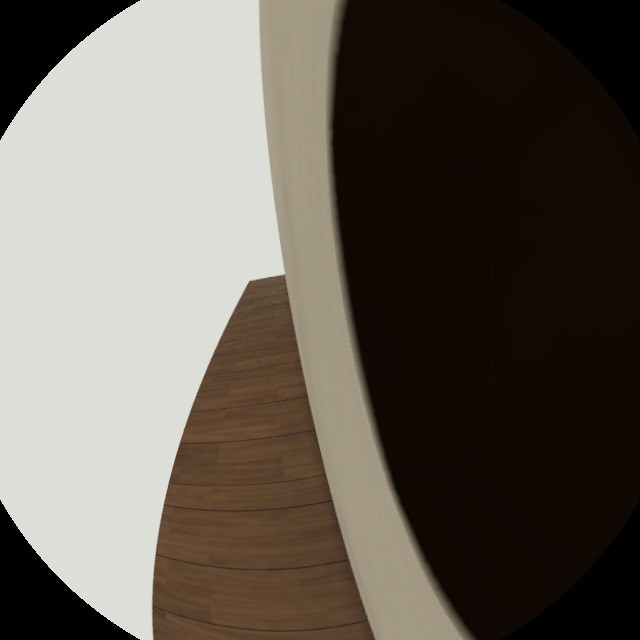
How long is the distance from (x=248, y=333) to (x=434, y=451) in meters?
1.634

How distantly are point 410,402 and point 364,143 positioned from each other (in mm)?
178

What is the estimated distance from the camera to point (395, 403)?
0.156 meters

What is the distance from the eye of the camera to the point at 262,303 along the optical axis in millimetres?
2241

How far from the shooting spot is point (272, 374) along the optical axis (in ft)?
3.693

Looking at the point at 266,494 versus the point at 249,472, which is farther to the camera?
the point at 249,472

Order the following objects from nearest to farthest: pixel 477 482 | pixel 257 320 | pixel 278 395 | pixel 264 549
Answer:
pixel 477 482, pixel 264 549, pixel 278 395, pixel 257 320

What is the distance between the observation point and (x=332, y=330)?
28mm

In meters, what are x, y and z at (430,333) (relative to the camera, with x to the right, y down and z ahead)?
(0.055, 0.007, 0.100)

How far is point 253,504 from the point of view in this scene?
49.2cm

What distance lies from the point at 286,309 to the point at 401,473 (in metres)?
1.891

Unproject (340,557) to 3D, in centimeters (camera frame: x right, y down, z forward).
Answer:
(5.3, 60.9, 32.8)

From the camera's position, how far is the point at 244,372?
1161 mm

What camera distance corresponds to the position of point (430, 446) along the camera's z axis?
0.107 m

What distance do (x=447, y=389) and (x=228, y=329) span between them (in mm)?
1834

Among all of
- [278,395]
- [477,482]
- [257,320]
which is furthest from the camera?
[257,320]

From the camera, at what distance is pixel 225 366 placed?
1.230 meters

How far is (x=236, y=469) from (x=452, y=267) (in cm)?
83.9

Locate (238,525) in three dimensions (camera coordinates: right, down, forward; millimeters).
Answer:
(-240, 605, 418)

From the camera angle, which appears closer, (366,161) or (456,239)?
(456,239)

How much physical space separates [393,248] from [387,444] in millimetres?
175

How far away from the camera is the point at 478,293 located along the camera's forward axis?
64mm

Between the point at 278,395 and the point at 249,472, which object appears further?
the point at 278,395
